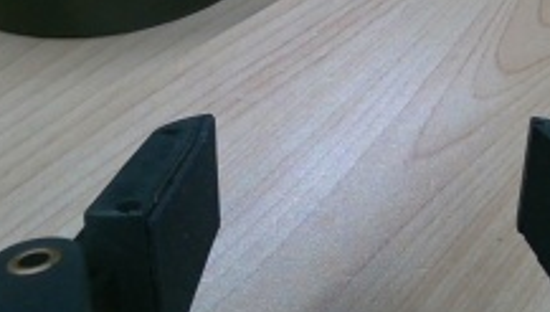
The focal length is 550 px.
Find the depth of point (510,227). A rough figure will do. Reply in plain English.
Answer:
The camera is 0.14 metres from point (510,227).
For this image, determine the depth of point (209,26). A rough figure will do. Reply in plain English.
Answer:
That's 0.19 metres.
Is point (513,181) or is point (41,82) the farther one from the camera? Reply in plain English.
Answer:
Point (41,82) sits farther back.
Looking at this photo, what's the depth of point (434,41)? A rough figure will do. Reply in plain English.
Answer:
0.18 metres or so.
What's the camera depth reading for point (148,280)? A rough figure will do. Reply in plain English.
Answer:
Roughly 0.07 metres.
